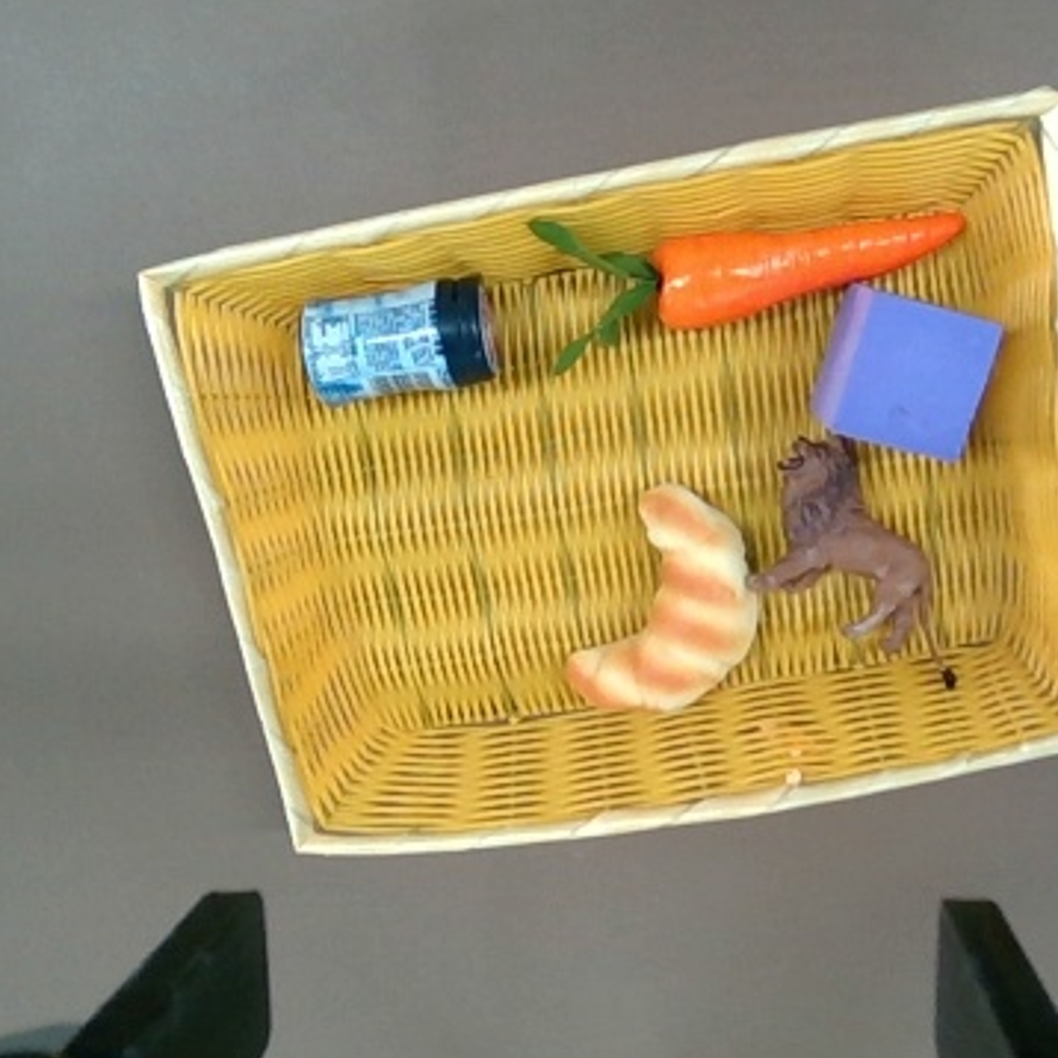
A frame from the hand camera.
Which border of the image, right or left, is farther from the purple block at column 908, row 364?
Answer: left
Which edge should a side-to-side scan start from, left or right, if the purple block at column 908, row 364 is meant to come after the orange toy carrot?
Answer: left
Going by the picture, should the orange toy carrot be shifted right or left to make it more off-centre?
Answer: right
